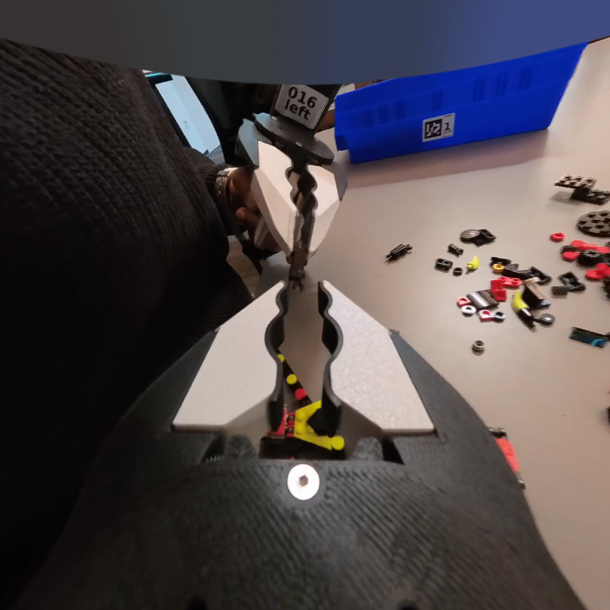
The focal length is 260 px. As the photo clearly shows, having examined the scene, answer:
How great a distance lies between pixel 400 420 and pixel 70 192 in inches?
6.86

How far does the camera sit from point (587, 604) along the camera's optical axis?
0.10 m

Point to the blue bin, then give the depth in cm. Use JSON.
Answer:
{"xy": [495, 99], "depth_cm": 32.7}

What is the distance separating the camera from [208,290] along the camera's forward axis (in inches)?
10.72

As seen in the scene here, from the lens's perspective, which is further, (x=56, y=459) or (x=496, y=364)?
(x=496, y=364)

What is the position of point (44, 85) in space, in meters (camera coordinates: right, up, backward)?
(-0.117, 0.098, -0.115)

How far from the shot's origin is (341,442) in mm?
153

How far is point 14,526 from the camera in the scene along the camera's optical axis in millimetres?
113

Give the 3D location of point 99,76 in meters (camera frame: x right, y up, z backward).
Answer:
(-0.112, 0.125, -0.140)

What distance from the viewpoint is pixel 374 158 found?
0.43m

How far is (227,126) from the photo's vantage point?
97.1cm

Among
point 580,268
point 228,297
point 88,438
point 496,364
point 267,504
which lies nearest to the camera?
point 267,504

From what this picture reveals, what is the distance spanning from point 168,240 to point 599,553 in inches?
11.58

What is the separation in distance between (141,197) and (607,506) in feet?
0.98

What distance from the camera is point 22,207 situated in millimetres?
109

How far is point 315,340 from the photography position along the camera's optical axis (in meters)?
0.23

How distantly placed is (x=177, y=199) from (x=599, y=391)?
309 mm

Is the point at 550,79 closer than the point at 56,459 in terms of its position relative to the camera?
No
